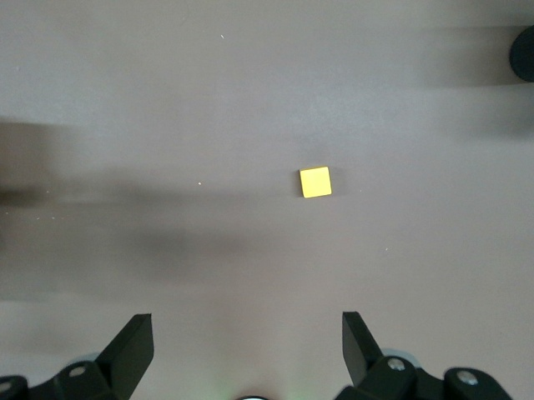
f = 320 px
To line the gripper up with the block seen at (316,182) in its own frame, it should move 9.9 centimeters right and 4.4 centimeters up.
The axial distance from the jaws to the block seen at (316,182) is 41.6 centimeters.
